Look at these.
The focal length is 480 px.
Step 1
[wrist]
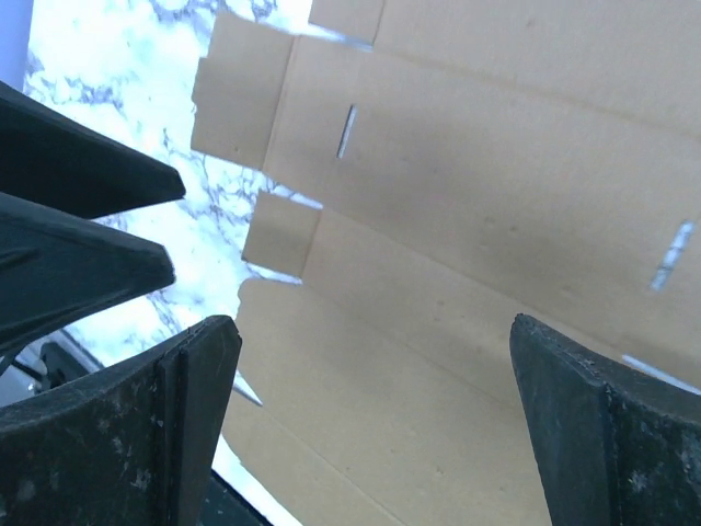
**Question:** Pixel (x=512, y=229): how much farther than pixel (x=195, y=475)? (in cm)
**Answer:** 10.0 cm

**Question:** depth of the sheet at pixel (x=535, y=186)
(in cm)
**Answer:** 21.3 cm

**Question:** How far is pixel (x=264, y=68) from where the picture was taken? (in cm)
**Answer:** 31.0 cm

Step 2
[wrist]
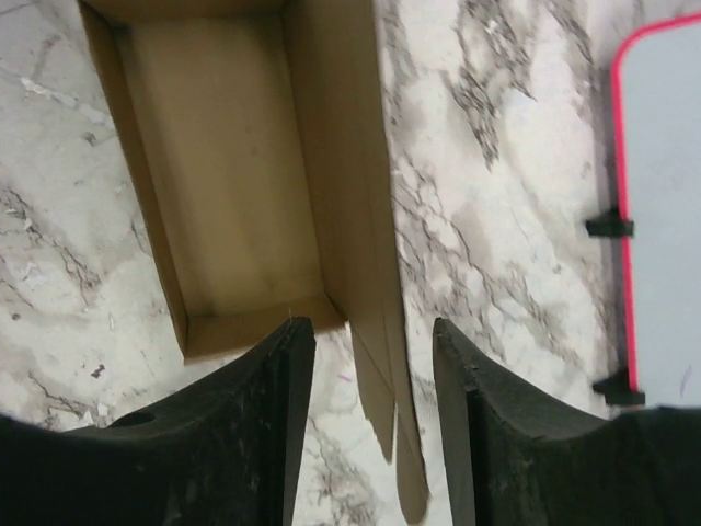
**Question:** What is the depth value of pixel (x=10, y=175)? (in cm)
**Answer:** 26.3 cm

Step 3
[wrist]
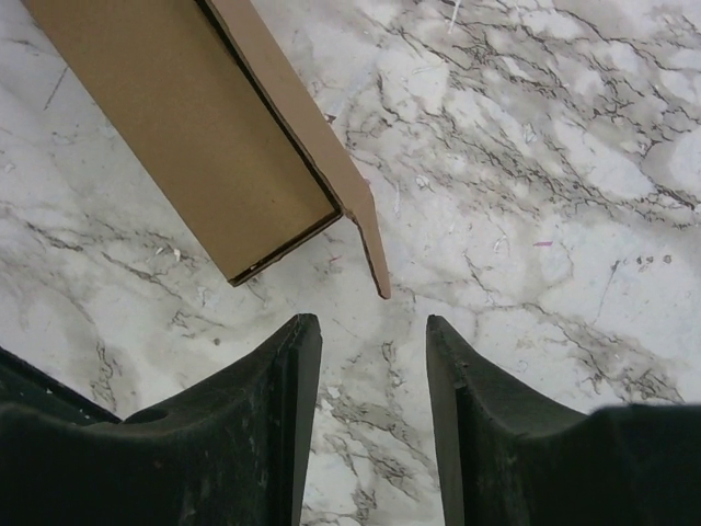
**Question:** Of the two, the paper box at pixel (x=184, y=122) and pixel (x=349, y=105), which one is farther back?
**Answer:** pixel (x=349, y=105)

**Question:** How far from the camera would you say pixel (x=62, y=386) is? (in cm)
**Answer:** 28.1 cm

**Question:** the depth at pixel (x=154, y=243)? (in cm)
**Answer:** 27.0 cm

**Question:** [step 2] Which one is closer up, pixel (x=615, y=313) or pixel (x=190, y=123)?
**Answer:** pixel (x=190, y=123)

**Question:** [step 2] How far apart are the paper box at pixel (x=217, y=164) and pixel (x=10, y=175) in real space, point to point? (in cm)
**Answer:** 10.4 cm

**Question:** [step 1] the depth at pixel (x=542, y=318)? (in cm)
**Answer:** 21.3 cm

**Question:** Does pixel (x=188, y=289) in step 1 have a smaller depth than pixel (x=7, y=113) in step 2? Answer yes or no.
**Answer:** no

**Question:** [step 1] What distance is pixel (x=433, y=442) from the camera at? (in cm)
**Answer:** 24.9 cm

